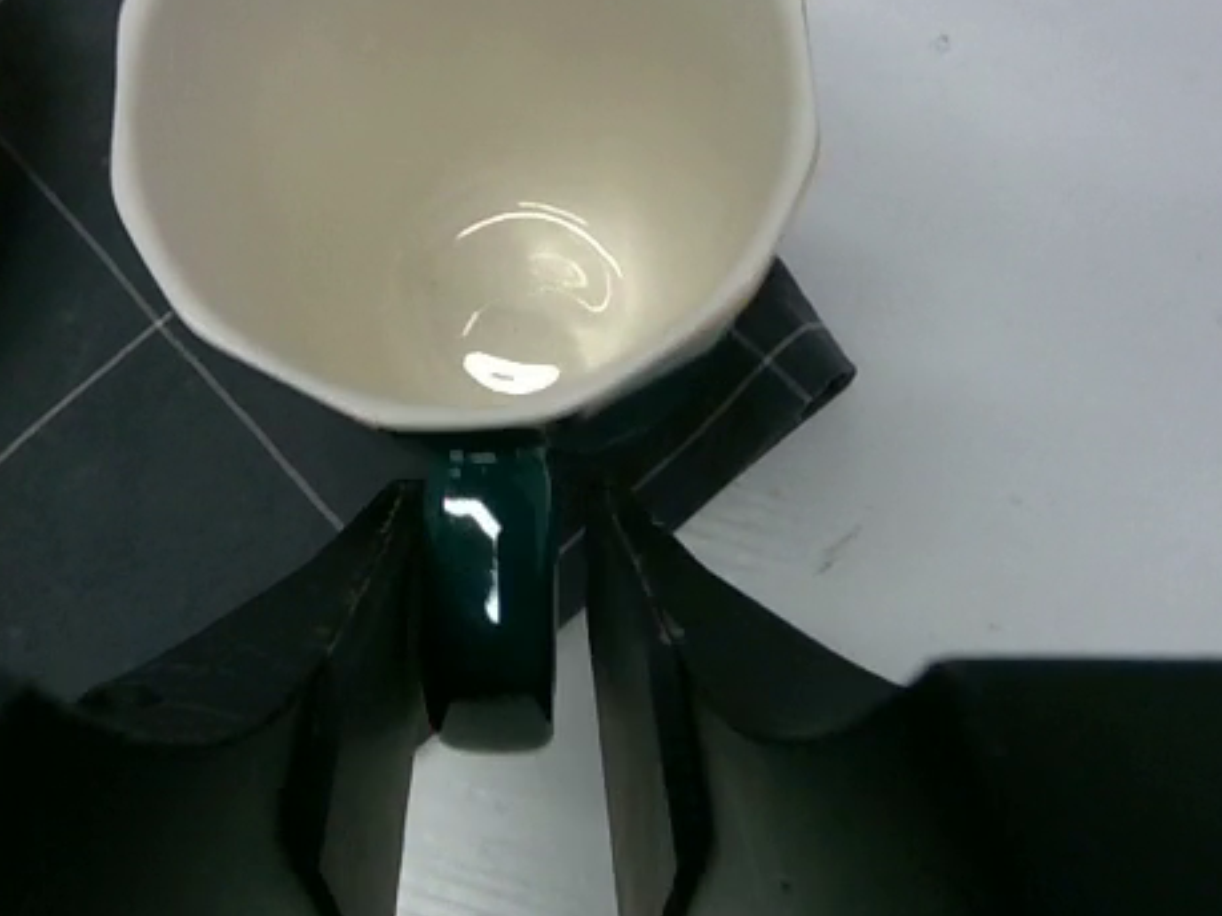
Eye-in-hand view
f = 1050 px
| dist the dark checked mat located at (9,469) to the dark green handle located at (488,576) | 149 mm. |
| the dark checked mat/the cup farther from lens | The dark checked mat. |
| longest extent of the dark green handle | 37 mm. |
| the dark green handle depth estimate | 120 mm. |
